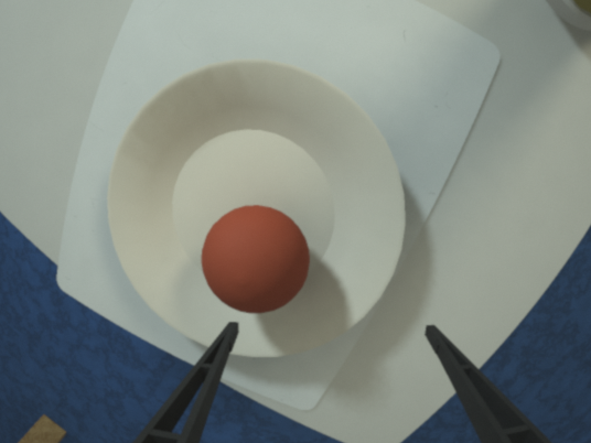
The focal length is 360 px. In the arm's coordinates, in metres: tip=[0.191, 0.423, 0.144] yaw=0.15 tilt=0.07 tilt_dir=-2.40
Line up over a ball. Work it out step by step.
Ball: pixel (255, 259)
Going straight down, the gripper lands at: (334, 234)
Error right in the picture ≈ -0.041 m
Error up in the picture ≈ 0.003 m
Picture right, in the arm's axes = (cos(yaw), sin(yaw)) = (cos(0.15), sin(0.15)) = (0.989, 0.149)
Picture up, in the arm's axes = (-sin(yaw), cos(yaw)) = (-0.149, 0.989)
Move = error right × picture right + error up × picture up = -0.041 × (0.989, 0.149) + 0.003 × (-0.149, 0.989) = (-0.041, -0.003) m
Target = tip + move = (0.191, 0.423) + (-0.041, -0.003) = (0.150, 0.420) m
Distance to move = √((-0.041)² + (-0.003)²) = 0.041 m
Lined up already (within 0.02 m)? 0.041 ≥ 0.02, so no
